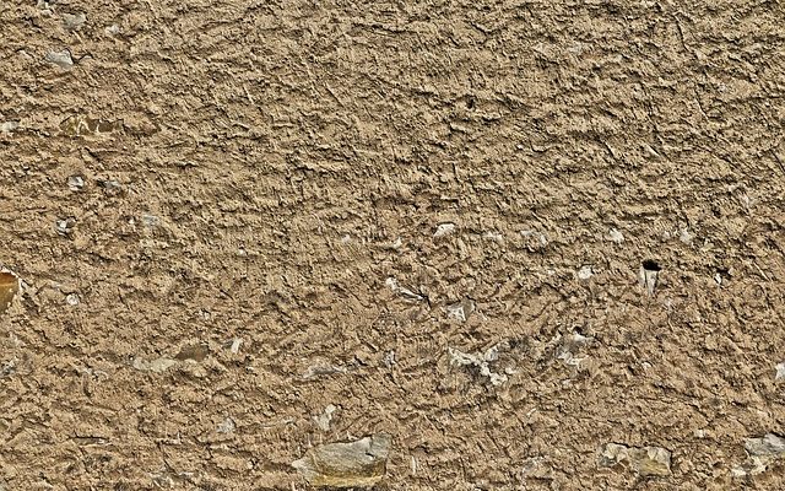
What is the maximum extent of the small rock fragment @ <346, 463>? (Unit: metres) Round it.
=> ~0.2 meters
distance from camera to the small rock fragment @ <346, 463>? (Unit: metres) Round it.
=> ~2.7 meters
